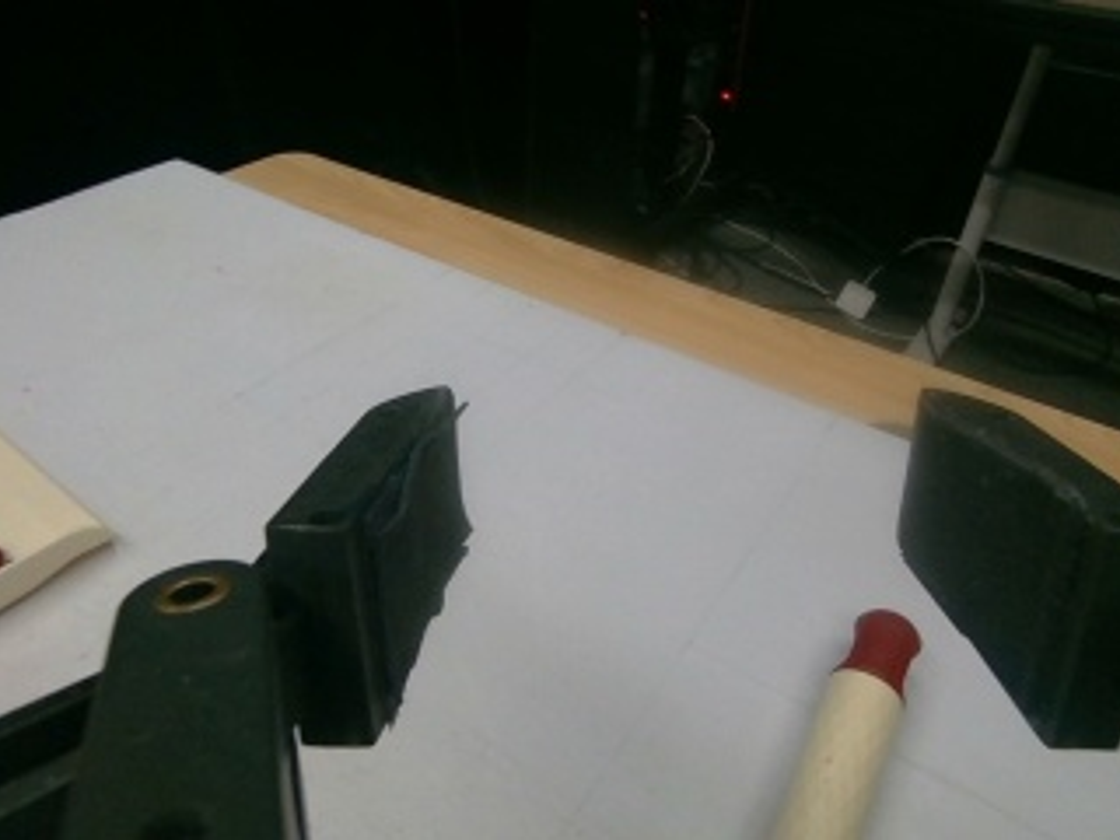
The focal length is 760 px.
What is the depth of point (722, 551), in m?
0.294
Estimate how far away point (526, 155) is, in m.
1.443
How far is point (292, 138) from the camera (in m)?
1.384
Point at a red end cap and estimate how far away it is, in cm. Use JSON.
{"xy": [887, 642], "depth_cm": 23.7}
